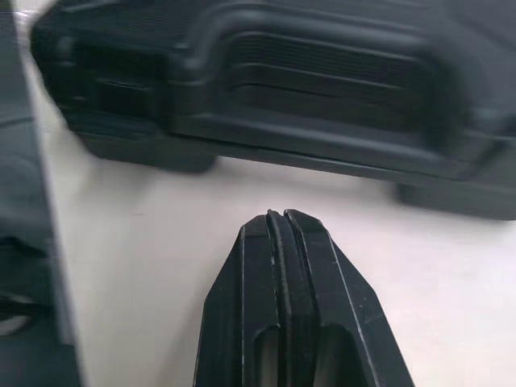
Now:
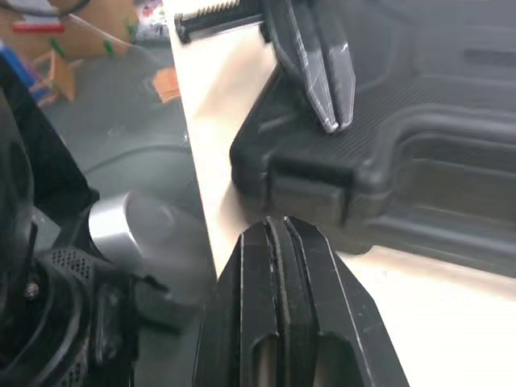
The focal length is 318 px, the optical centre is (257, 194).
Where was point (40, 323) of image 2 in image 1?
out of view
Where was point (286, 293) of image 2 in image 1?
on the gripper
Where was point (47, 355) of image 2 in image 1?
out of view
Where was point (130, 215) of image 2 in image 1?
out of view
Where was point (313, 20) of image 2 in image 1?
out of view
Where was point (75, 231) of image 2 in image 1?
out of view
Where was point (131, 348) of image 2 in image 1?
out of view
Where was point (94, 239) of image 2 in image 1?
out of view
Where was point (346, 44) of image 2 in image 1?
out of view
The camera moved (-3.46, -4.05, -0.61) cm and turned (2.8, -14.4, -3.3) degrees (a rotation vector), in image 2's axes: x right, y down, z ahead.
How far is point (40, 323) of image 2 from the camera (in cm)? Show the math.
In image 1: out of view, so can't triangulate
Depth ≈ 21.6 cm
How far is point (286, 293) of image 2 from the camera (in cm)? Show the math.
In image 1: it moves with the camera, so can't triangulate
Depth ≈ 6.2 cm
